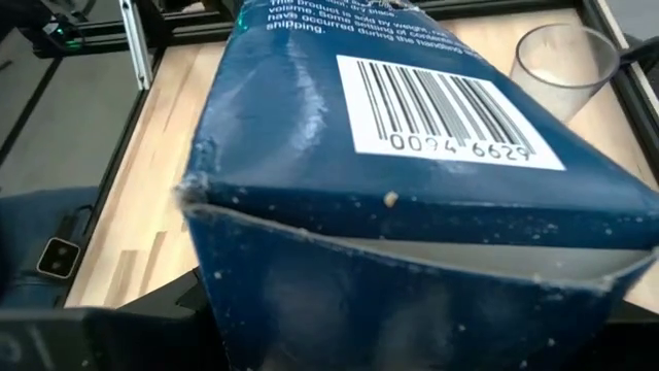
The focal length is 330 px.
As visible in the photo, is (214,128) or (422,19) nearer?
(214,128)

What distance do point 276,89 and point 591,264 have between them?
0.200 ft

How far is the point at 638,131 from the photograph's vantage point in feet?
1.43

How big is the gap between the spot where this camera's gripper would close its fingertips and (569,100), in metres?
0.31

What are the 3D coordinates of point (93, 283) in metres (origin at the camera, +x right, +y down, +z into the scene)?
(-0.319, 0.129, 0.440)

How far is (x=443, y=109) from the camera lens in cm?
6.7

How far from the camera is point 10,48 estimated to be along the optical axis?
8.277 ft

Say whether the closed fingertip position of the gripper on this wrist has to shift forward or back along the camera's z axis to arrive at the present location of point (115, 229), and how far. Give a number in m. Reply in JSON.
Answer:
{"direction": "forward", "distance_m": 0.369}

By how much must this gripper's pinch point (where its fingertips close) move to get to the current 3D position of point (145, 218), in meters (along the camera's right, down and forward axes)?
(-0.280, 0.028, 0.369)

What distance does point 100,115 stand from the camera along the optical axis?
6.579ft

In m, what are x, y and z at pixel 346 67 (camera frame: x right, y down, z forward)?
(0.003, -0.026, 0.072)

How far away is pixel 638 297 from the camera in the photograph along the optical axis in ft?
1.12

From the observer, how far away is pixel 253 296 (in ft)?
0.17

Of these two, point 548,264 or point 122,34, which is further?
point 122,34

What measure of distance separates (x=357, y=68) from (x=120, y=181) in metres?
0.56

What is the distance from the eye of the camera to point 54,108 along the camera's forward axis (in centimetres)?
210.3

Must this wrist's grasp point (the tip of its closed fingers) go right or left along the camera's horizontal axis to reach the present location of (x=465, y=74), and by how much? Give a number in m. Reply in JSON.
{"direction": "right", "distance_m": 0.022}

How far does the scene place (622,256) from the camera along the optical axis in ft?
0.18

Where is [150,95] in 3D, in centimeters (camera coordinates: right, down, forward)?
(-33.5, -16.8, 60.9)

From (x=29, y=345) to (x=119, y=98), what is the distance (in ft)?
8.09

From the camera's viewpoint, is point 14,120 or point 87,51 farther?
point 14,120

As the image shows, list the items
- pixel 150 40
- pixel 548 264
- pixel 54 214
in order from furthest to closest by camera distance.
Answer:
pixel 54 214, pixel 150 40, pixel 548 264

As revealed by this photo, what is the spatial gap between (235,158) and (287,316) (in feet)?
0.09

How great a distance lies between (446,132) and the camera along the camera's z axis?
6.2 cm

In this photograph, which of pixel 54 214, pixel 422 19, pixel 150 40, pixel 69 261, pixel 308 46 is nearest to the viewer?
pixel 308 46

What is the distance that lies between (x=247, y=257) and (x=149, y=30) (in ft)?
2.47

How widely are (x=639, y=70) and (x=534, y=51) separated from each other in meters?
0.24
